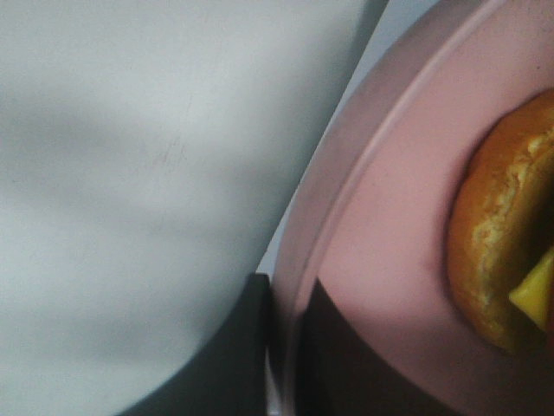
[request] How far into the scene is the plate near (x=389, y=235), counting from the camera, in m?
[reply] It's roughly 0.133 meters from the lens.
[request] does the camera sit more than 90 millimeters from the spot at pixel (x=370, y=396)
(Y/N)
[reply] N
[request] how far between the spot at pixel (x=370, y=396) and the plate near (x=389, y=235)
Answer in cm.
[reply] Estimated: 7.4 centimeters.
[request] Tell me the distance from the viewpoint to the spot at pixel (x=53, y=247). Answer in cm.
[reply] Roughly 16.6 centimeters from the viewpoint.
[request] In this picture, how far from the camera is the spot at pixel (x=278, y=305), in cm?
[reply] Approximately 9.8 centimeters.
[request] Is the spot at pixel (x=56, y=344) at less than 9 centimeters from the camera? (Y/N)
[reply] N
